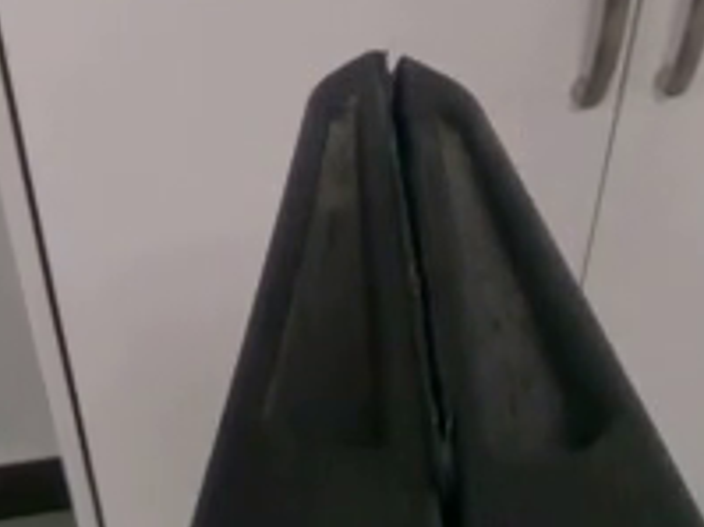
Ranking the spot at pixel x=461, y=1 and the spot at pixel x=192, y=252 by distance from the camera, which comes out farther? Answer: spot at pixel x=192, y=252
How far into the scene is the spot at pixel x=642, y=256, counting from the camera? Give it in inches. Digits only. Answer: 26.8
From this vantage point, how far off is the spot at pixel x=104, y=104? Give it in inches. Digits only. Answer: 19.7
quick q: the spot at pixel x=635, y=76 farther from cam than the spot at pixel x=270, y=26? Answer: Yes
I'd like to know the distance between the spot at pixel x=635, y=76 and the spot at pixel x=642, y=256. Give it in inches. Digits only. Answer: 5.5
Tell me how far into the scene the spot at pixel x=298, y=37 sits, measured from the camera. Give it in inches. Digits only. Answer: 19.5
